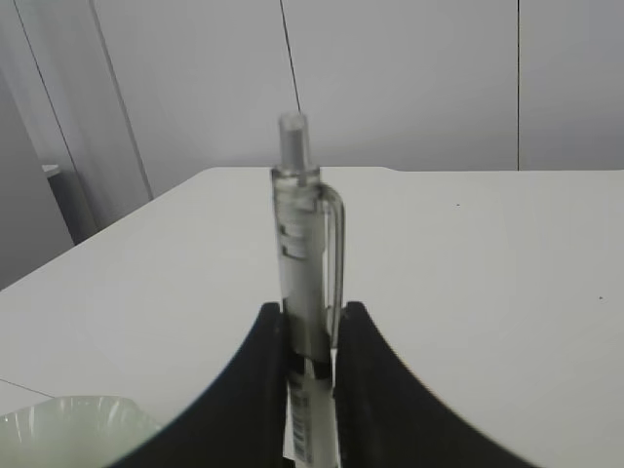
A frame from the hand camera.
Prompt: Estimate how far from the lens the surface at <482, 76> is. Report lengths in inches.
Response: Roughly 31.2 inches.

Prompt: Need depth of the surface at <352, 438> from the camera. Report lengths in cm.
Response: Roughly 8.5 centimeters.

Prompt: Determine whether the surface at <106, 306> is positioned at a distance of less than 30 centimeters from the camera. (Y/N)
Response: N.

